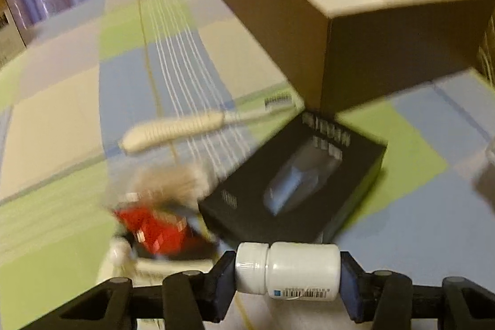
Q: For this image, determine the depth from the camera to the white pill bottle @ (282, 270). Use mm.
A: 138
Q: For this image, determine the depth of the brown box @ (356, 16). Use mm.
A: 239
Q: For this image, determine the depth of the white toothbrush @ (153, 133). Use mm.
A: 303
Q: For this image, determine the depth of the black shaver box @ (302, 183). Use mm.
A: 229
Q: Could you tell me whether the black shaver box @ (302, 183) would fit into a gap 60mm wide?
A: no
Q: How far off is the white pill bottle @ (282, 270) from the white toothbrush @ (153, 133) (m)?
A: 0.225
